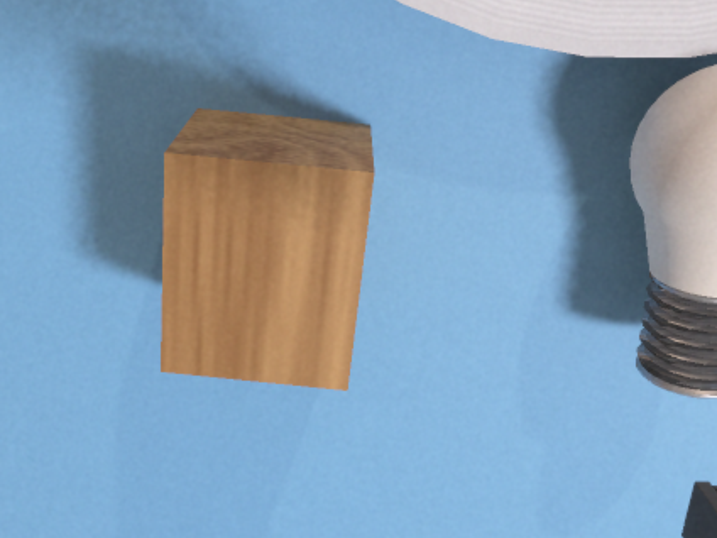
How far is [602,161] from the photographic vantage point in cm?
21.7

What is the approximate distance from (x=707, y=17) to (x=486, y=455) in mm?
128

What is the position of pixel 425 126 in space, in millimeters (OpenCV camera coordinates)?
(16, -35, 213)

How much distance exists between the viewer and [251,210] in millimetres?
178

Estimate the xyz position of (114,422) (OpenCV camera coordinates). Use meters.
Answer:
(-0.071, 0.045, 0.246)

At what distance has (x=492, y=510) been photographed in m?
0.26

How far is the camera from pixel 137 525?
0.853 feet

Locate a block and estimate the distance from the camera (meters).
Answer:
[264, 247], 0.181 meters

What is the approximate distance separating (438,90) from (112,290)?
0.10 meters

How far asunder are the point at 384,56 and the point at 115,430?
130mm

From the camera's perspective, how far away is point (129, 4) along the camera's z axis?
0.659 ft

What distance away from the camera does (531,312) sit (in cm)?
23.3

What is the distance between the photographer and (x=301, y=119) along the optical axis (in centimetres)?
21.1

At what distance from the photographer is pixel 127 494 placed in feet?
0.84
